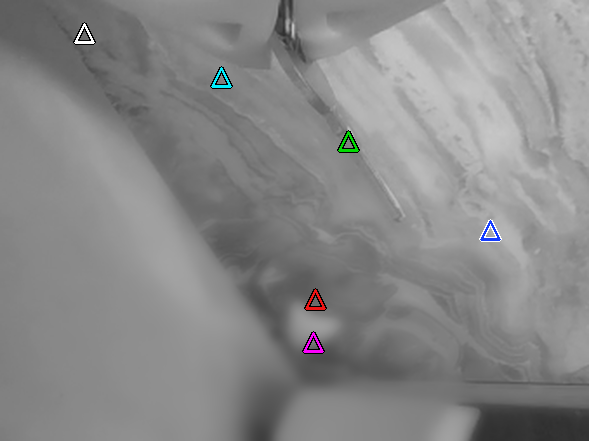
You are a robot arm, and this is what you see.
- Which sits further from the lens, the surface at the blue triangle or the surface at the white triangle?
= surface at the blue triangle
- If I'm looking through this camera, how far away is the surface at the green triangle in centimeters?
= 21.2
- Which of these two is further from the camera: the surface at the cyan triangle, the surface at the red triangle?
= surface at the red triangle
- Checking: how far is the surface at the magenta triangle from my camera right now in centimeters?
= 24.4
